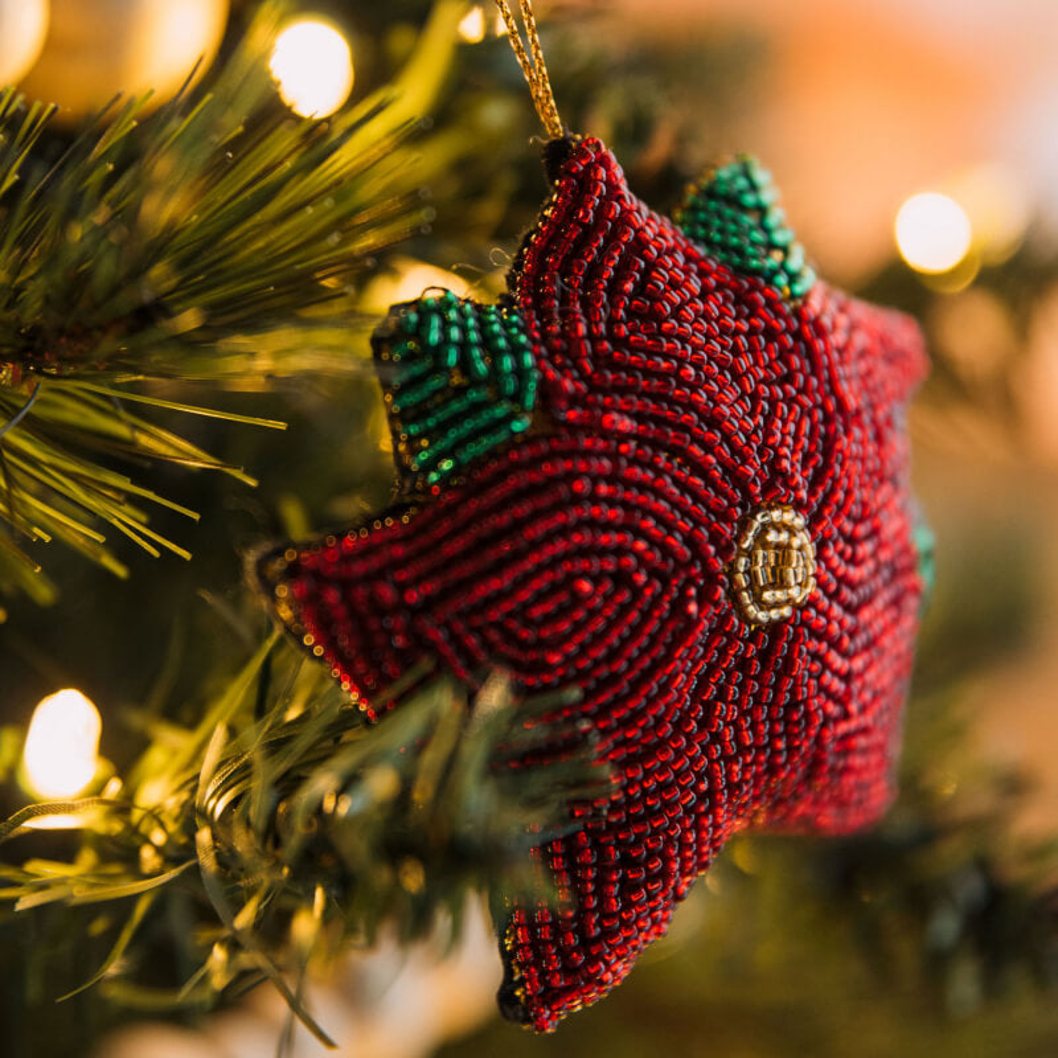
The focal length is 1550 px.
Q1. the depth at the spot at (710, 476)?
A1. ~0.182m.

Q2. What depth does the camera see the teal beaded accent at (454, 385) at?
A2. ~0.174m.

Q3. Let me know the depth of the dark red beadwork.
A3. ~0.179m.

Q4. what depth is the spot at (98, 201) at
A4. ~0.176m.

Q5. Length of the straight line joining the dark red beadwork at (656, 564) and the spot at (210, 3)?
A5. ~0.096m.

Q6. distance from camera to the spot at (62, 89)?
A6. ~0.204m.

